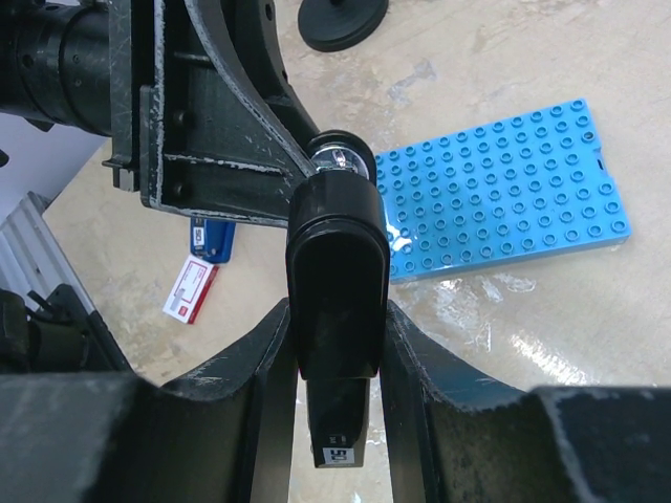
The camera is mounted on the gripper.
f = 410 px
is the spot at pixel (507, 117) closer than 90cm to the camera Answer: yes
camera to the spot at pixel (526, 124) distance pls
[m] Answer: Close to 0.355m.
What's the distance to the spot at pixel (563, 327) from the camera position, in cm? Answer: 31.6cm or so.
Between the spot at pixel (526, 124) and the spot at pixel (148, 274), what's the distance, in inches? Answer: I'd say 17.1in.
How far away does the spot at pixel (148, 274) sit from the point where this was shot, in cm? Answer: About 48.8cm from the camera.
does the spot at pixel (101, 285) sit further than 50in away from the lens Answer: no
